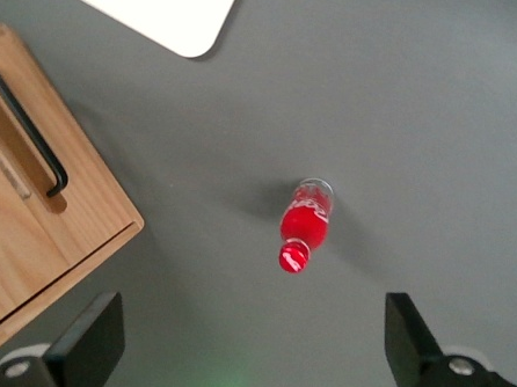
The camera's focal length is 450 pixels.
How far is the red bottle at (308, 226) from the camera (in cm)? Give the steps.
Actual span ≈ 5.1 cm
Edge pixels: (282, 221), (327, 230)
Span in pixels = √((327 - 282)² + (230 - 221)²) = 46 px
Depth = focal length × actual span / span in pixels = 450 × 5.1 / 46 = 49.9 cm
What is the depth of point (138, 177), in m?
0.65
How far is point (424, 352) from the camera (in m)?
0.10
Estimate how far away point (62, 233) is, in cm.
51.0
